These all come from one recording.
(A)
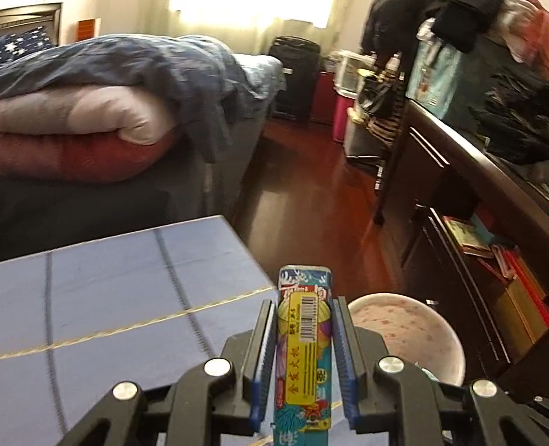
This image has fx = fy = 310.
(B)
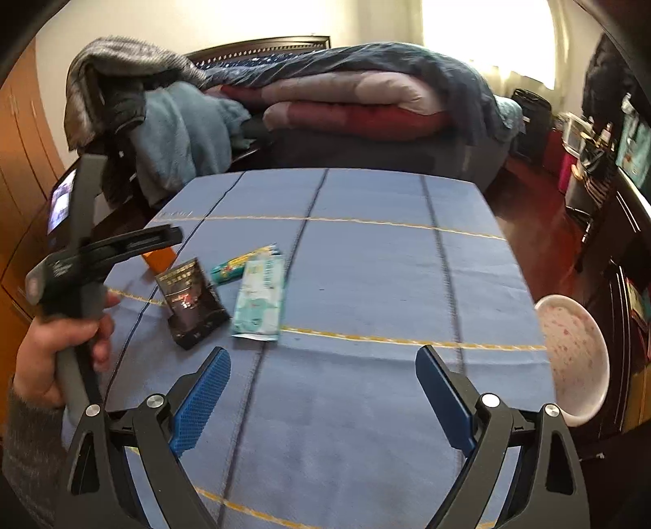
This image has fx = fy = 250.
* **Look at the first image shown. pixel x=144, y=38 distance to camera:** 427 millimeters
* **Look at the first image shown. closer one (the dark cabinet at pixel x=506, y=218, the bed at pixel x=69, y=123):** the bed
